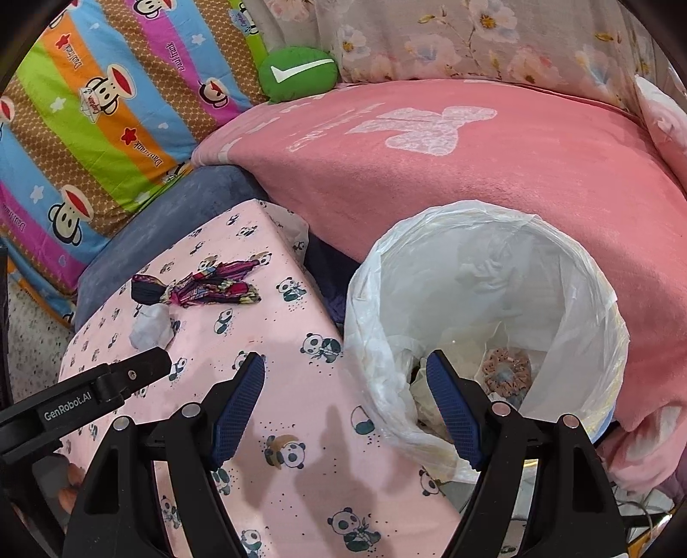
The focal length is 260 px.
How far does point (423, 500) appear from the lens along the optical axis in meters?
0.12

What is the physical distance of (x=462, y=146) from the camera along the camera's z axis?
0.31 meters

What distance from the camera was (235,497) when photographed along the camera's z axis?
14.9cm

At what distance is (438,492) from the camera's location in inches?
5.19

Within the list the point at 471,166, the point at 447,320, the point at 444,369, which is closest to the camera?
the point at 444,369

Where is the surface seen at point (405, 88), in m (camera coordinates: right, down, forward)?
(0.186, -0.617, 0.632)

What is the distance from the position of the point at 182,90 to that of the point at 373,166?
945mm

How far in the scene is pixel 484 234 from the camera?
0.26m

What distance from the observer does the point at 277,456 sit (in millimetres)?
168

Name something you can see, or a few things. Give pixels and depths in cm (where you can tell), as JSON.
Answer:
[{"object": "green plush", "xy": [298, 72], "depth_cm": 85.8}, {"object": "strip", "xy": [201, 289], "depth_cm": 28.2}, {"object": "striped monkey-print pillow", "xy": [86, 120]}, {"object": "wad", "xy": [150, 328], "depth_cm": 25.3}]

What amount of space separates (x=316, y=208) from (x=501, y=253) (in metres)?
0.37

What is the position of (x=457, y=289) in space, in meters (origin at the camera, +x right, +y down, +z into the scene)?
(0.145, 0.001, 0.326)

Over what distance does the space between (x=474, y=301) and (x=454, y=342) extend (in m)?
0.07

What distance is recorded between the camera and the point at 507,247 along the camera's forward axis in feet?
0.85

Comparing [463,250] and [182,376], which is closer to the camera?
[182,376]

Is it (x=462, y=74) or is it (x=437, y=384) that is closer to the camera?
(x=437, y=384)

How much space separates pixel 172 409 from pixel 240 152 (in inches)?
25.71

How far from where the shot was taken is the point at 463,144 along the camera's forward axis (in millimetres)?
310
